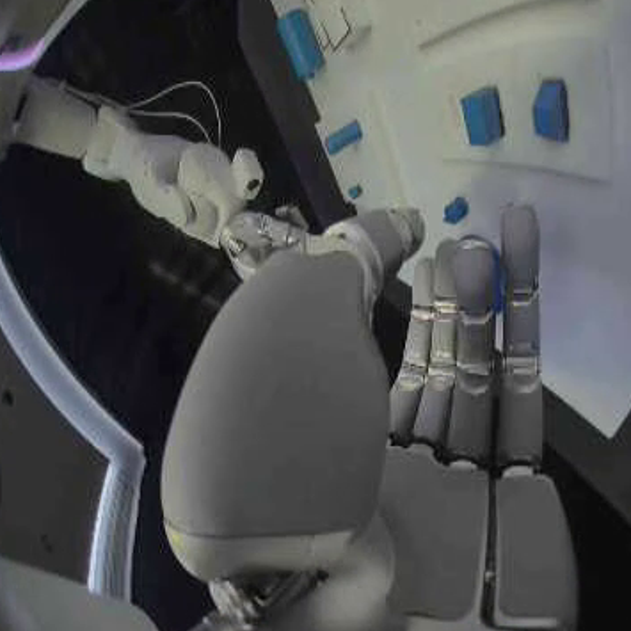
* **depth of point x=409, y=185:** 8 in.
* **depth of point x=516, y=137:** 3 in.
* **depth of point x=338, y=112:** 10 in.
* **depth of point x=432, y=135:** 6 in.
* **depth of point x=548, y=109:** 2 in.
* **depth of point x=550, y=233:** 4 in.
